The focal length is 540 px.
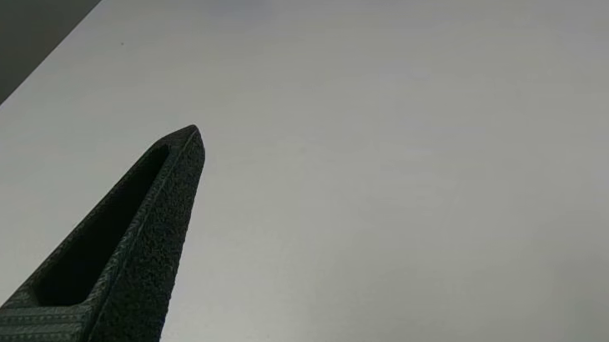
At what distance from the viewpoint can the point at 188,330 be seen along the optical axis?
249mm

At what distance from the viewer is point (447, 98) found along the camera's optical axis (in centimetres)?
35.4

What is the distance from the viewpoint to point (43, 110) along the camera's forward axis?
0.398m

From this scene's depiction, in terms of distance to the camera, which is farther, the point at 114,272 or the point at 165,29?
the point at 165,29

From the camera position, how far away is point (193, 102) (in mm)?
384

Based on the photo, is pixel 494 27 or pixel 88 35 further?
pixel 88 35

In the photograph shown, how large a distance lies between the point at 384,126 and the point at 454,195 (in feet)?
0.244

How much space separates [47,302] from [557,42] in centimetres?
40.7

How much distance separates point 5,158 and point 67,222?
0.086m

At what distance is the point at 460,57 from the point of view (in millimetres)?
393

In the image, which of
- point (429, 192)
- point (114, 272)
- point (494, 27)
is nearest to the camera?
point (114, 272)

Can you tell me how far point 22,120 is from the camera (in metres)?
0.392

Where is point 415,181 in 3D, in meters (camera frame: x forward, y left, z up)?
(0.300, -0.064, -0.006)

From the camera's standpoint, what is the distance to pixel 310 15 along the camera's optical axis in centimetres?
46.9

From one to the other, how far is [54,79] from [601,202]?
1.279 feet

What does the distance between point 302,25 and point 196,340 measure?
29.3cm

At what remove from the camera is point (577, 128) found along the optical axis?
0.316m

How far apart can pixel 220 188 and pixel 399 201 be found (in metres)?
0.102

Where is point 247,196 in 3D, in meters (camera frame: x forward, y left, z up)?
(0.308, 0.031, -0.014)

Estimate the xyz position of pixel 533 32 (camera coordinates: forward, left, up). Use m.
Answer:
(0.411, -0.185, 0.112)

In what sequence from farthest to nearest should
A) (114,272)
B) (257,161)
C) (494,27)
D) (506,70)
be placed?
(494,27) > (506,70) > (257,161) > (114,272)

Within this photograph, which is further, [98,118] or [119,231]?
[98,118]

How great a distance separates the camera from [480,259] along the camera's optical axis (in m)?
0.254
